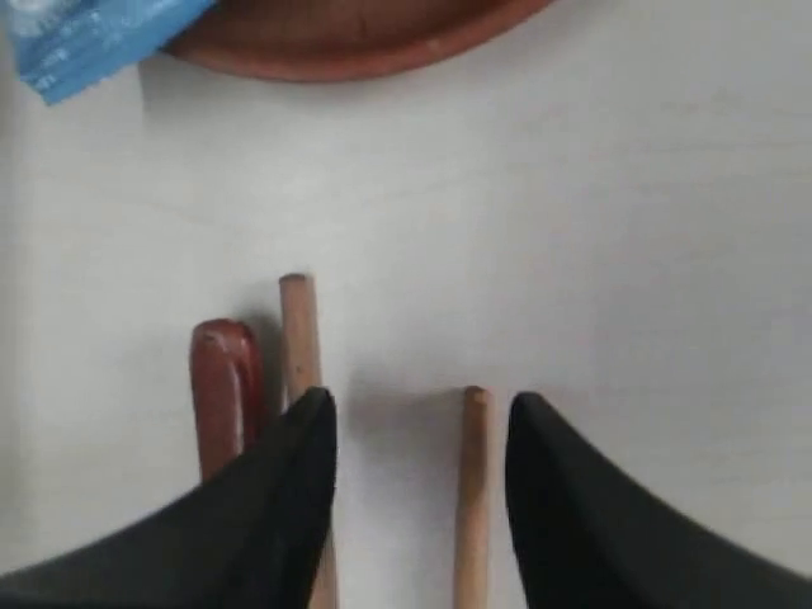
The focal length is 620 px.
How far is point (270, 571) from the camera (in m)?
0.07
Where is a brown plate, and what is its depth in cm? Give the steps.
Pixel: (322, 41)
Endpoints: (174, 40), (485, 40)
Apparent size = 485 - 174 = 311 px
Actual size ≈ 5.5 cm
Distance = focal length · actual size / apparent size = 620 · 5.5 / 311 = 11.0 cm
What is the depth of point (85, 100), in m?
0.14
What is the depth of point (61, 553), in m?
0.15
